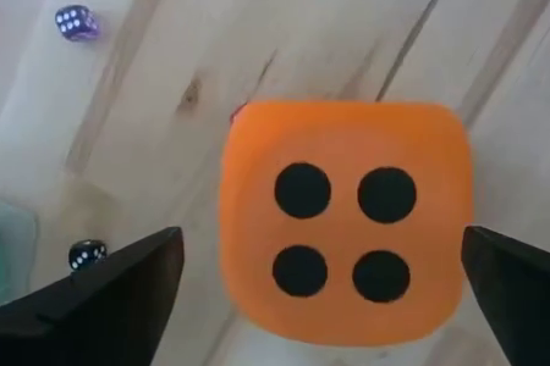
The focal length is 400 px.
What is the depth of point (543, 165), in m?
0.184
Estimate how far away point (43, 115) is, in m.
0.211
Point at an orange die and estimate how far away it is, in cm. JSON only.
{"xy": [347, 206], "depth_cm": 11.8}
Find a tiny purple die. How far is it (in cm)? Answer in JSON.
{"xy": [75, 21], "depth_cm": 18.8}
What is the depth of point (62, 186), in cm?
21.6
